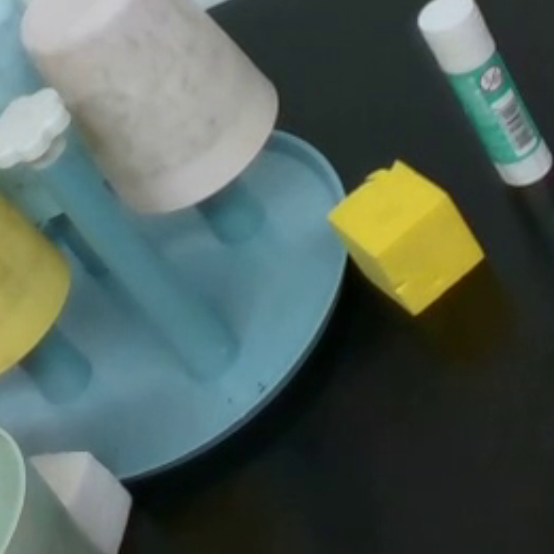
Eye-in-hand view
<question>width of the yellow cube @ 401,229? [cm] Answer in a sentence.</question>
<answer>Side to side, the width of the yellow cube @ 401,229 is about 4.1 cm.</answer>
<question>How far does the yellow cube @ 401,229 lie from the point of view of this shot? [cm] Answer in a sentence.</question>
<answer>The range from the camera to the yellow cube @ 401,229 is 39.0 cm.</answer>
